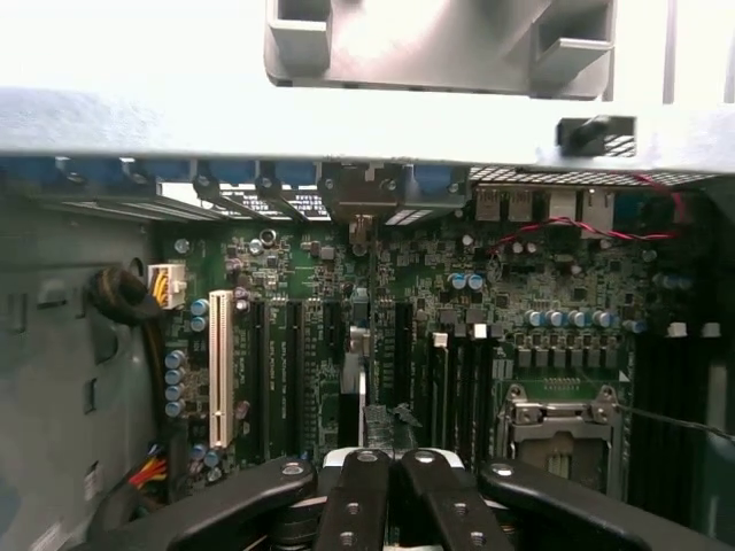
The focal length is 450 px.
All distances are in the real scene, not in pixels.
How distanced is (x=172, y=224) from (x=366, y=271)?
112mm

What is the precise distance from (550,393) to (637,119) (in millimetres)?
193

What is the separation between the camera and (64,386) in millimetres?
180

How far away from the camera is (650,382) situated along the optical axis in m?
0.27

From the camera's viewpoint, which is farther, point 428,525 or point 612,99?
point 612,99

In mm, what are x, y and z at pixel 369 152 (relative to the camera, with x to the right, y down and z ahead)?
(1, -30, 107)

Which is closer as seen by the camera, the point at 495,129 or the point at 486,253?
the point at 495,129

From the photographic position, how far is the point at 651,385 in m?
0.27

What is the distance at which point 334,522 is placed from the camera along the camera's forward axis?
7.9cm

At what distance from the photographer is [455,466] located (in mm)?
110

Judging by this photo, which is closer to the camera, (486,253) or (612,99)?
(486,253)

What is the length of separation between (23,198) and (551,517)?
0.596 feet

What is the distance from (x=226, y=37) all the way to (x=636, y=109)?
238 mm

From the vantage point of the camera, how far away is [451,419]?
0.856 feet

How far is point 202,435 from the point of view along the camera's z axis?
25.6 centimetres

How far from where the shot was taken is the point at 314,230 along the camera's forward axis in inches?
10.11

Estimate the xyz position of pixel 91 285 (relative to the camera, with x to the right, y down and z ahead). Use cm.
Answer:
(-11.9, 0.2, 19.4)

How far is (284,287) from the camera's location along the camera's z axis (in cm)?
25.8

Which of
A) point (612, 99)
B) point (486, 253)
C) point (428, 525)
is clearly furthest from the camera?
point (612, 99)

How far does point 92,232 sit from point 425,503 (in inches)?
7.20

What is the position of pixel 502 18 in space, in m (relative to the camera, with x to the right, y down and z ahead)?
(0.082, -0.159, 0.271)

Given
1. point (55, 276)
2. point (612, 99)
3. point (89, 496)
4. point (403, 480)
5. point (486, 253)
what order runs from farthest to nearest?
point (612, 99), point (486, 253), point (89, 496), point (55, 276), point (403, 480)

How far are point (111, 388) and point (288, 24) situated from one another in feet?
0.66
